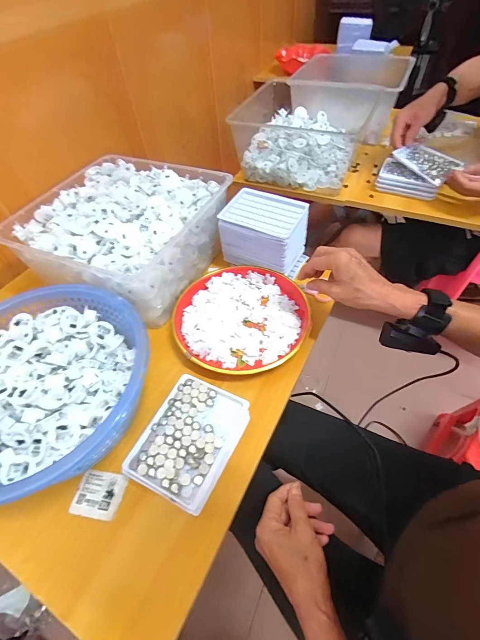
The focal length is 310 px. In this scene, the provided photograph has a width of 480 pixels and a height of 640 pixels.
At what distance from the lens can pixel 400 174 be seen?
2.351ft

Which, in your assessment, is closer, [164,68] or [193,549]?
[193,549]

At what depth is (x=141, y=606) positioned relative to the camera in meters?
0.318

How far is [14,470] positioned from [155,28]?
1293mm

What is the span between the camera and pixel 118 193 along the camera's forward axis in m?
0.534

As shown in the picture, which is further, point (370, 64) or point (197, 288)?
point (370, 64)

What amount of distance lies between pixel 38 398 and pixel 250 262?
0.388 metres

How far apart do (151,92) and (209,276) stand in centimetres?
106.4

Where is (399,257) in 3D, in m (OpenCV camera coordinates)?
(0.421, -0.166, 0.826)

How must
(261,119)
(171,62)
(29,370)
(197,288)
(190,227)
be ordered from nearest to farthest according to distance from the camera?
(29,370) → (190,227) → (197,288) → (261,119) → (171,62)

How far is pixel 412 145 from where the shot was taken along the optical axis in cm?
73.1

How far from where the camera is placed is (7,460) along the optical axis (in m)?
0.358

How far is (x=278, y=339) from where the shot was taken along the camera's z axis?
49.1 centimetres

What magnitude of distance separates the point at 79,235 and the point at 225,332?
274mm

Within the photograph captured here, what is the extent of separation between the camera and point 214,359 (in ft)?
1.568

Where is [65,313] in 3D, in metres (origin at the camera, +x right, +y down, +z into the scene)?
(-0.254, -0.009, 0.456)

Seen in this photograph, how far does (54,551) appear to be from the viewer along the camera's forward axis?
338 mm

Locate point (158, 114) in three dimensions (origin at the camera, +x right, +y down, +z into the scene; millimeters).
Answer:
(-335, -843, 1280)

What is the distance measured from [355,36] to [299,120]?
0.717 m

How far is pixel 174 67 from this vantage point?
43.93 inches

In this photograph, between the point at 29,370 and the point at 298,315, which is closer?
the point at 29,370

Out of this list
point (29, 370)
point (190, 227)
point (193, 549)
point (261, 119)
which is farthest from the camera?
point (261, 119)
